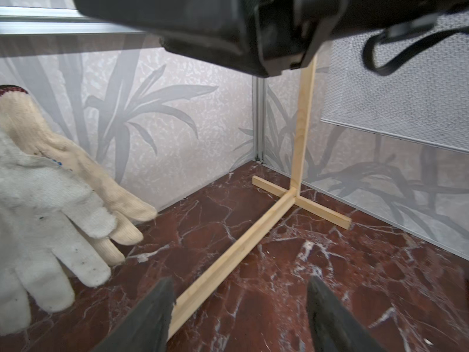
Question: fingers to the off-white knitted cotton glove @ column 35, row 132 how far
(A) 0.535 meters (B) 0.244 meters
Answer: (B)

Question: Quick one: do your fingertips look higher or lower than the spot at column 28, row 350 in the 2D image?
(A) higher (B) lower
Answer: (A)

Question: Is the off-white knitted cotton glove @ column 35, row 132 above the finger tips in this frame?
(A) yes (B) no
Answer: (A)

